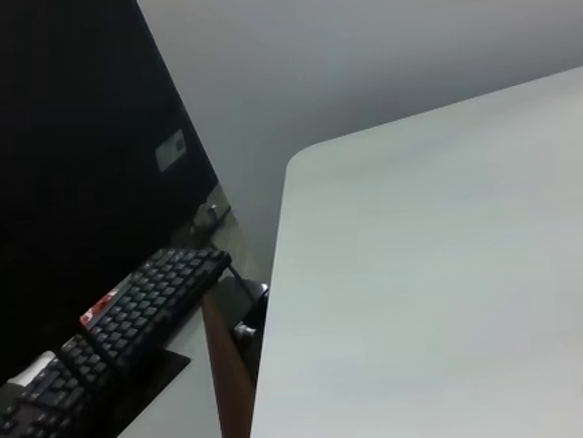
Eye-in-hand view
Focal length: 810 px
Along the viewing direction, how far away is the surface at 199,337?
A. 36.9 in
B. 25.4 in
A
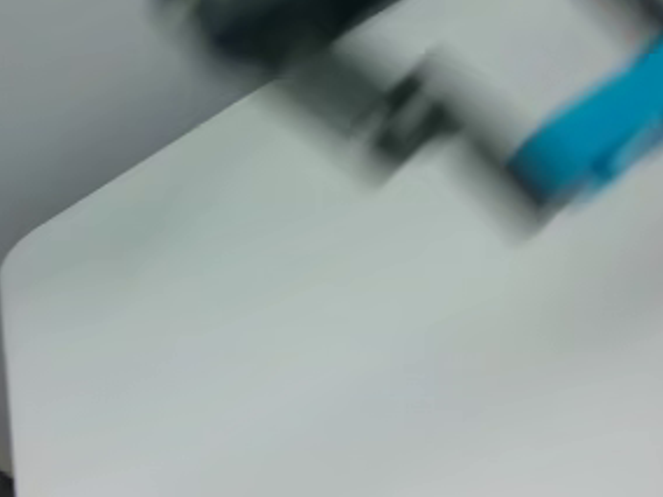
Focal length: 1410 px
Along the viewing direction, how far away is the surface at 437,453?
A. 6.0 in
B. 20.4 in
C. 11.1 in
B
